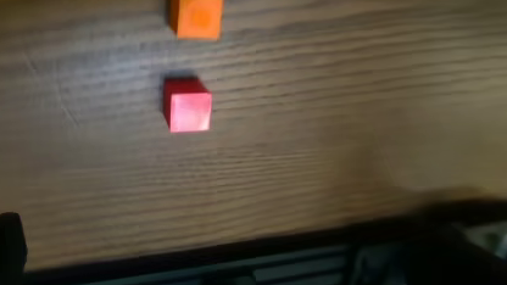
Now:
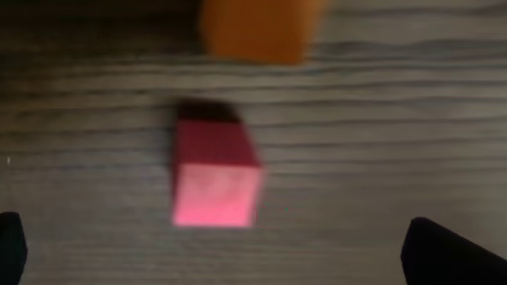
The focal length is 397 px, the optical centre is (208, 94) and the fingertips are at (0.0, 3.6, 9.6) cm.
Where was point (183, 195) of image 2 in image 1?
[175, 118]
